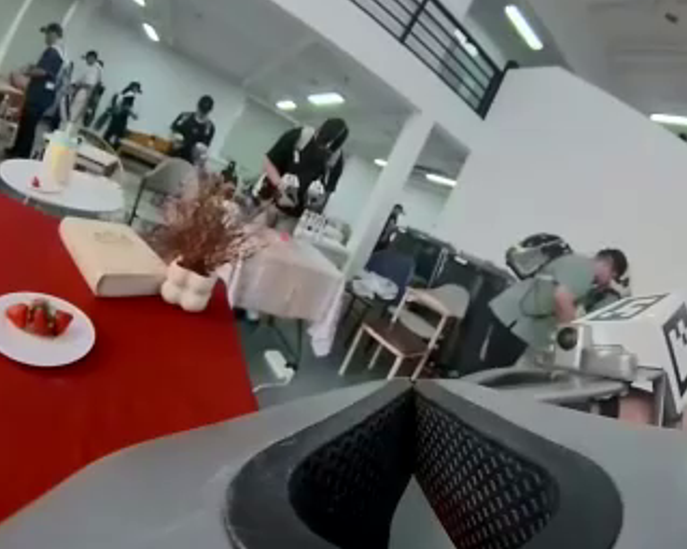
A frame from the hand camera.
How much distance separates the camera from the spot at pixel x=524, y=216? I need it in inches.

120.1 inches

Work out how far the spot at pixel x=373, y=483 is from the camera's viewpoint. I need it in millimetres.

93 millimetres

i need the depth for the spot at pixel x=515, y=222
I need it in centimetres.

312.7 centimetres

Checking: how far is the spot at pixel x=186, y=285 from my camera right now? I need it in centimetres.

61.3 centimetres

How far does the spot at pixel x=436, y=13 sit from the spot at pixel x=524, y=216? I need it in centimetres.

267.9 centimetres

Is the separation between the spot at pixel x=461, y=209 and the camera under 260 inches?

yes

